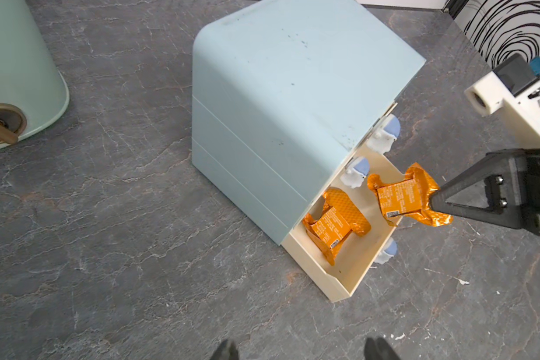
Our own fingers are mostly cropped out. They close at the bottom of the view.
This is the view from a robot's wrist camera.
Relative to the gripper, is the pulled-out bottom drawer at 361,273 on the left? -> No
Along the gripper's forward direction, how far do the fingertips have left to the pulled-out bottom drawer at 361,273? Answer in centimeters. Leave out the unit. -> 15.6
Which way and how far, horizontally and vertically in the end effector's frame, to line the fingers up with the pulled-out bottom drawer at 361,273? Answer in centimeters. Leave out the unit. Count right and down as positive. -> [5.8, 11.4]
